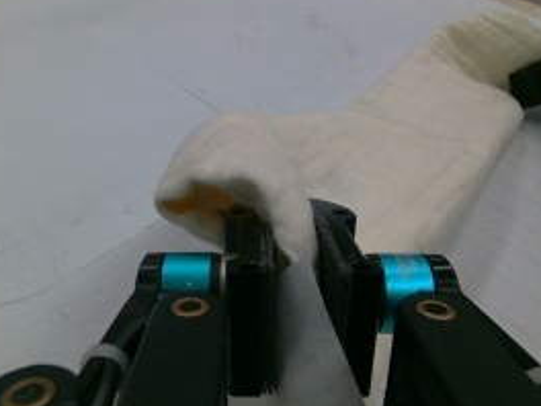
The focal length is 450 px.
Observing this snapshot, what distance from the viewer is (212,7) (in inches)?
12.59

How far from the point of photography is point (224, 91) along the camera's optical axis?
24.9 centimetres

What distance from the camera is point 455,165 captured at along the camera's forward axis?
0.708ft

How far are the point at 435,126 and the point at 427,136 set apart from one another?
0.048 ft

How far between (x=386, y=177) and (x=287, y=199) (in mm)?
113

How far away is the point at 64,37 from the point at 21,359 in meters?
0.201

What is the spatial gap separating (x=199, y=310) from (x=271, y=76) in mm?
219

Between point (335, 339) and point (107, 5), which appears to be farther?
point (107, 5)

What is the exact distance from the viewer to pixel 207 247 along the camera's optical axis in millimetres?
173

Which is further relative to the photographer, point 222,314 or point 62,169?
point 62,169

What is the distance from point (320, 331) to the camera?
84 mm

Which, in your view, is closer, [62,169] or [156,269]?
[156,269]

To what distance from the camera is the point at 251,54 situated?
0.923ft

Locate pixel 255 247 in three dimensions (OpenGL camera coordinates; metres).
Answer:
(-0.003, -0.009, -0.088)

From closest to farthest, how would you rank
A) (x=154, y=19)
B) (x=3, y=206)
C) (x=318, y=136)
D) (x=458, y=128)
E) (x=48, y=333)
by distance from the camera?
(x=48, y=333), (x=3, y=206), (x=318, y=136), (x=458, y=128), (x=154, y=19)

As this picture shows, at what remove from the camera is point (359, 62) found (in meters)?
0.297

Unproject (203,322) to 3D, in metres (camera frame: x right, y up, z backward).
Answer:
(-0.010, -0.018, -0.065)

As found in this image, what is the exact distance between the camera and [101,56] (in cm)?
25.2

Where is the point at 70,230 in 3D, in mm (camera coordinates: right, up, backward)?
(-77, -11, -166)

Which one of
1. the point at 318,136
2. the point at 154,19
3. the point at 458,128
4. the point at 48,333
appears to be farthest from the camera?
the point at 154,19

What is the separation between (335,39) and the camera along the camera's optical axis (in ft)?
1.034

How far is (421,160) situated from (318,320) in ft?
0.487

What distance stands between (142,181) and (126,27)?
14.1 cm
